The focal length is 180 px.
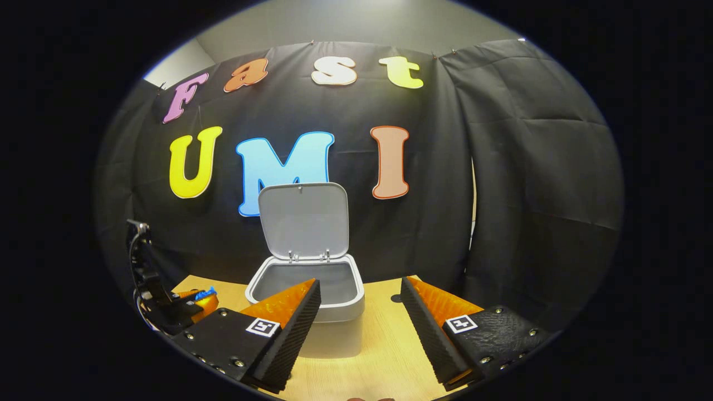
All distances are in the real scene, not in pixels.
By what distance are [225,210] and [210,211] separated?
0.076 m

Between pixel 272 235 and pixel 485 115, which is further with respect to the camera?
pixel 485 115

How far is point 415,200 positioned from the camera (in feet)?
2.193

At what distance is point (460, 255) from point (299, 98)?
38.17 inches

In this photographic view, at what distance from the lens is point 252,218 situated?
0.535 metres

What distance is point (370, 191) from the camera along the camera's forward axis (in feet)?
2.032

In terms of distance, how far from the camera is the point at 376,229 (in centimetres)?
65.0

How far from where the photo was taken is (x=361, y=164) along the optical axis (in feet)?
1.945

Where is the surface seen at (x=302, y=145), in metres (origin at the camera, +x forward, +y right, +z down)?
(0.534, -0.180, -0.227)

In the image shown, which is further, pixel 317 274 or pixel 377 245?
pixel 377 245

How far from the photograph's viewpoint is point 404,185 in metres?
0.636

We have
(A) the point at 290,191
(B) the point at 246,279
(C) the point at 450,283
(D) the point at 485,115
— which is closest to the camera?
(A) the point at 290,191

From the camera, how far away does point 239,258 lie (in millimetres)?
542

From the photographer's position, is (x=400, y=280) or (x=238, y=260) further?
(x=400, y=280)

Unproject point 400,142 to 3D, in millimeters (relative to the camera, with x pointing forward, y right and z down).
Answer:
(606, 157, -267)

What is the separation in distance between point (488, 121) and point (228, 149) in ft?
3.158

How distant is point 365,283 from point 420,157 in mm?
625

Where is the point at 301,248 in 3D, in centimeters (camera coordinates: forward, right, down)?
(37.8, -12.8, 11.0)

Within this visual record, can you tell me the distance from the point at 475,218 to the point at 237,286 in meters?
1.027

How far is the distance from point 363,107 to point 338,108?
0.095m

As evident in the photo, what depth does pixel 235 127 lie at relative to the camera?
481 millimetres

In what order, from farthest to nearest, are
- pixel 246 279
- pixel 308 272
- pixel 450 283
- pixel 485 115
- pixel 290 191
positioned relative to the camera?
pixel 450 283
pixel 246 279
pixel 485 115
pixel 308 272
pixel 290 191

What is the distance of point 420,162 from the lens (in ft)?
2.108
